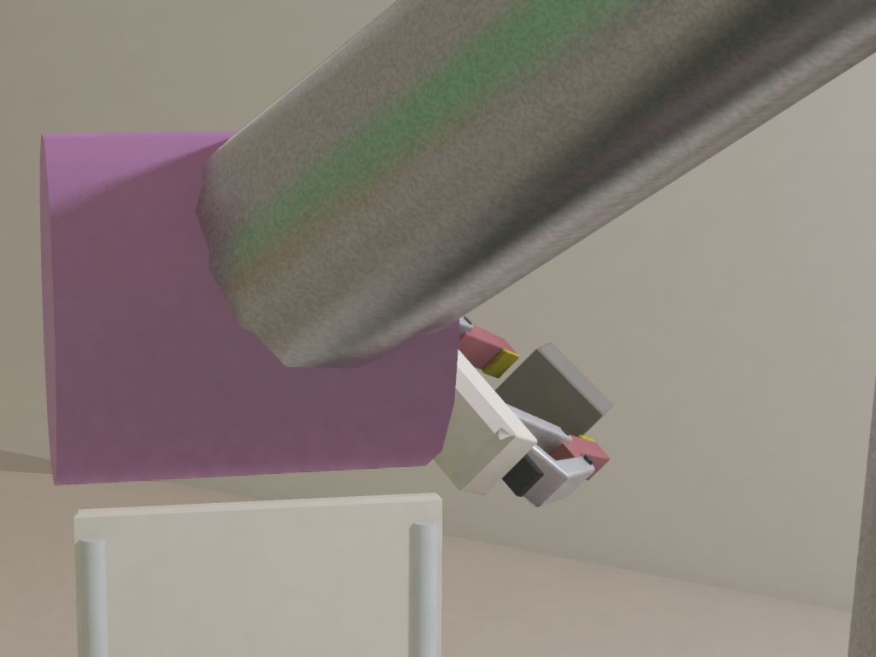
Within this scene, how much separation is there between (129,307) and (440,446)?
10.4 centimetres

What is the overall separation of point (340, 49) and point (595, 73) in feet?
0.31

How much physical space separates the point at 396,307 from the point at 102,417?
88 mm

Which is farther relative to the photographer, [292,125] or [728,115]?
[292,125]

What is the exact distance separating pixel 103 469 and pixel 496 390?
0.28 m

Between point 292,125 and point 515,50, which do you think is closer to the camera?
point 515,50

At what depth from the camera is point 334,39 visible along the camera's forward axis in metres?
5.02

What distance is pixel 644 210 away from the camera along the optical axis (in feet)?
15.05

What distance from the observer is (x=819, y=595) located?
4.48 m

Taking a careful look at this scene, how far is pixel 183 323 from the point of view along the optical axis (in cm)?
51.4

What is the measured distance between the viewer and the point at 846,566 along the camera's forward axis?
4.43m

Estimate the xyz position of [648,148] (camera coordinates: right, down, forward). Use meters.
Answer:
(0.050, -0.043, 0.447)

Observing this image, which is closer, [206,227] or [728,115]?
[728,115]

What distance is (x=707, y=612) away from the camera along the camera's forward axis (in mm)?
4431

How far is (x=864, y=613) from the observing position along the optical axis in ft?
1.41

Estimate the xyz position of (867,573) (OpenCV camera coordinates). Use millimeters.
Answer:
(97, 55, 426)

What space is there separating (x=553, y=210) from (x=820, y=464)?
4.07 m

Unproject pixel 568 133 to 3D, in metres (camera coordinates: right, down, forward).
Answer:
(0.031, -0.046, 0.446)

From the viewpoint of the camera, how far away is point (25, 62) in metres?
5.66

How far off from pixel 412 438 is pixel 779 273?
3951mm

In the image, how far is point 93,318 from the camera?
0.51 meters
